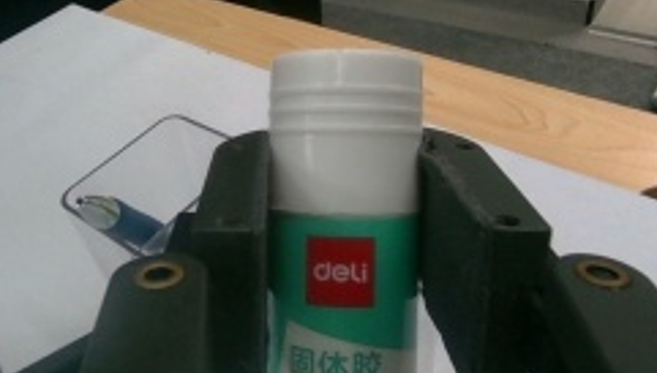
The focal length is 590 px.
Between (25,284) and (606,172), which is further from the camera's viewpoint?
(606,172)

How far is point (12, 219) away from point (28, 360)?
11.0cm

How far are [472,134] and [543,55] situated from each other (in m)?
1.28

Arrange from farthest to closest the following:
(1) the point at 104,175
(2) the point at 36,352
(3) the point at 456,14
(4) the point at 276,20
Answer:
(3) the point at 456,14 > (4) the point at 276,20 > (2) the point at 36,352 > (1) the point at 104,175

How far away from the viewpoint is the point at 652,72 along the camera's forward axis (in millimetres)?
1463

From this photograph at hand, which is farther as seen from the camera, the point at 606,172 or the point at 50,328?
the point at 606,172

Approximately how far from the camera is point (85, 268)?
1.059 ft

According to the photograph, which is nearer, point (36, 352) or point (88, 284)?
point (36, 352)

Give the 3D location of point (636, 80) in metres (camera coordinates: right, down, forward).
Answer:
(0.735, -0.256, 1.447)

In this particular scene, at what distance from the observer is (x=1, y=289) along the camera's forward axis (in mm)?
317

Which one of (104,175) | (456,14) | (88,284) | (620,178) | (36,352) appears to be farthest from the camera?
(456,14)

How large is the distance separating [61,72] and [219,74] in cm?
14.2

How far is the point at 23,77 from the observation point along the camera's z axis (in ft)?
1.57

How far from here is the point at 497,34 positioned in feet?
5.42

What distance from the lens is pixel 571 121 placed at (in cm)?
40.1

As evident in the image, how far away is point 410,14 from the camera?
1.77m

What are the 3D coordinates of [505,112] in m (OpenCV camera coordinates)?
(0.121, -0.051, 0.414)

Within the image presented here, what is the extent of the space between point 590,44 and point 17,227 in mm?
1548

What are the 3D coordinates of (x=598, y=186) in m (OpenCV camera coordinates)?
(0.146, 0.000, 0.331)

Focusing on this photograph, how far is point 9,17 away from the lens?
1081mm

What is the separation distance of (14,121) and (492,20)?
151.3cm

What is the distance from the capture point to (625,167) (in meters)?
0.37

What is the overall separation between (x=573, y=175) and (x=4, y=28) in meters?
1.10
